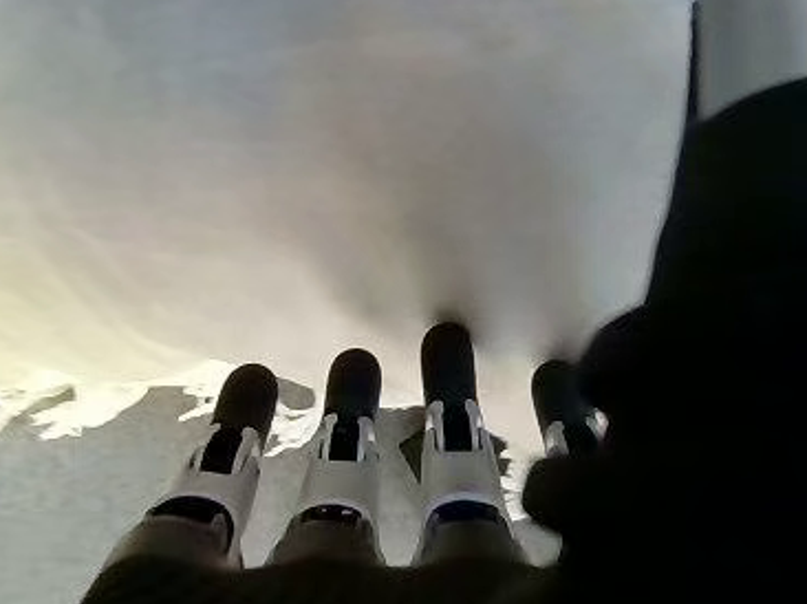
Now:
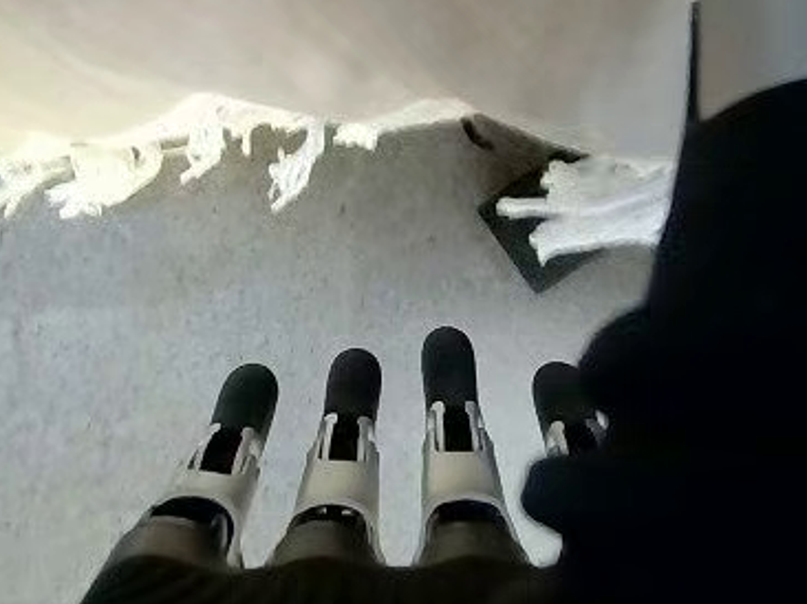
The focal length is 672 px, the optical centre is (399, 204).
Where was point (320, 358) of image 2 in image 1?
hidden
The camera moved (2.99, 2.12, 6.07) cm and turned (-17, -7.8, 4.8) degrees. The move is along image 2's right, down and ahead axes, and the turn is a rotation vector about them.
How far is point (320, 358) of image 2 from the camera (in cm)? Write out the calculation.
Same point in image 1: hidden, so can't triangulate
Depth ≈ 38.1 cm
